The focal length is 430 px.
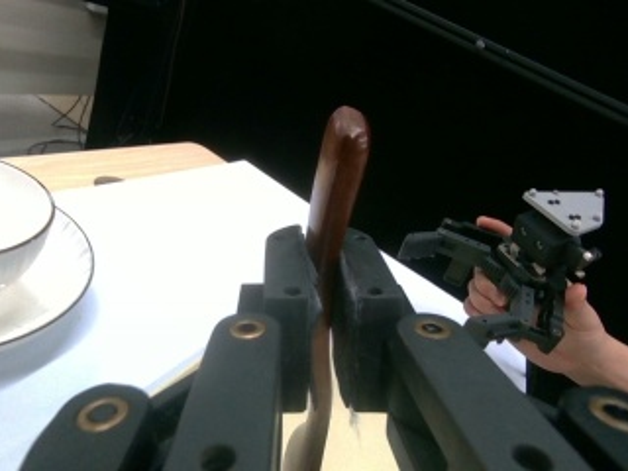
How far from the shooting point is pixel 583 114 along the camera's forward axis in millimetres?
1117

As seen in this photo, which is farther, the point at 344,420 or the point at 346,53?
the point at 346,53

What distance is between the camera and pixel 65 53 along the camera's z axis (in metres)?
1.59

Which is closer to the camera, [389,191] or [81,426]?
[81,426]

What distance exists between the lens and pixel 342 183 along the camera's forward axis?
0.09m

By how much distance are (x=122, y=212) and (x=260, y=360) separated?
1.364ft

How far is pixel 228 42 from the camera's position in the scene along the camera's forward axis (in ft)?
4.70

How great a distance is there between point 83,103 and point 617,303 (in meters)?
2.20

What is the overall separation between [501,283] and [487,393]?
36.8 cm

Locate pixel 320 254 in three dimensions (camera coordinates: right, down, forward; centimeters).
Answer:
(0.1, 0.4, 9.2)

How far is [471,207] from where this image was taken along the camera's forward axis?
4.192ft

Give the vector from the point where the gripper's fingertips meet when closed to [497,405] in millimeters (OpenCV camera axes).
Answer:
(24, 14, -59)

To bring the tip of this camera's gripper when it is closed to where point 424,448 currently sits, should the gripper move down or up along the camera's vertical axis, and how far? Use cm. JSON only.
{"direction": "down", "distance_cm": 2.6}

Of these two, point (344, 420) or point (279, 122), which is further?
point (279, 122)

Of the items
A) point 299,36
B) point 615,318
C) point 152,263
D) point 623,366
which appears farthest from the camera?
point 299,36

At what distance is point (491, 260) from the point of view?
404 mm

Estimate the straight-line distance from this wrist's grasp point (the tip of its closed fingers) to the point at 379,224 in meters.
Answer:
1.30

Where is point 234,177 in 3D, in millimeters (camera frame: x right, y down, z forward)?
(-121, -88, 637)

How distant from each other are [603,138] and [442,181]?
0.39m

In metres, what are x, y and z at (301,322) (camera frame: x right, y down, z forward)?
(-0.002, 0.016, 0.077)

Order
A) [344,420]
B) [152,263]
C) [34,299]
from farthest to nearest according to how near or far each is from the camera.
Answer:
[152,263] → [344,420] → [34,299]

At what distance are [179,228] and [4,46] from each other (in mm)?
1445

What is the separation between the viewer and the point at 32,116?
1849 millimetres

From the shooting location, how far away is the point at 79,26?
1577 millimetres

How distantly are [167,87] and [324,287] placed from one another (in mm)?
1579

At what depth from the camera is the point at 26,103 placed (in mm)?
1906

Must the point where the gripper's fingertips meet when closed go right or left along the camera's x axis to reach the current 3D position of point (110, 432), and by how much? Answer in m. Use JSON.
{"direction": "left", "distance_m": 0.023}
